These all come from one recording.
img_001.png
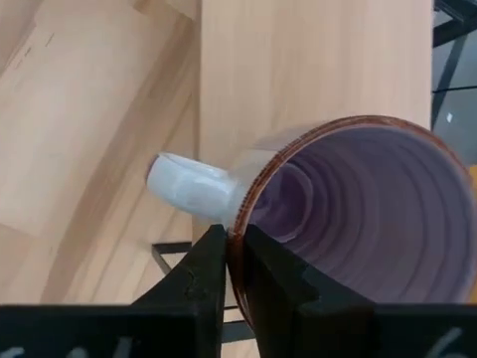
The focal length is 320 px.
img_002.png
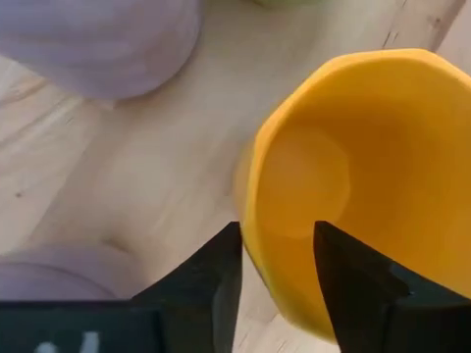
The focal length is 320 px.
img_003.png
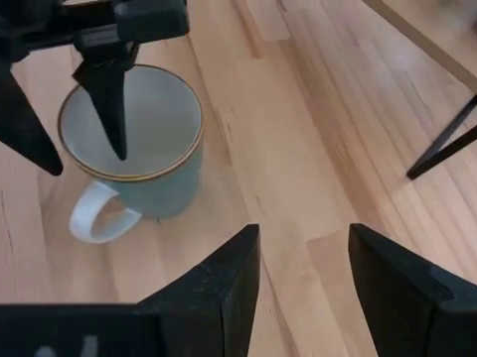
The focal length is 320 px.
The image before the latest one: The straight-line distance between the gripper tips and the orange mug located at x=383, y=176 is 7 cm.
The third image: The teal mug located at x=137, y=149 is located 16 cm from the end effector's fingertips.
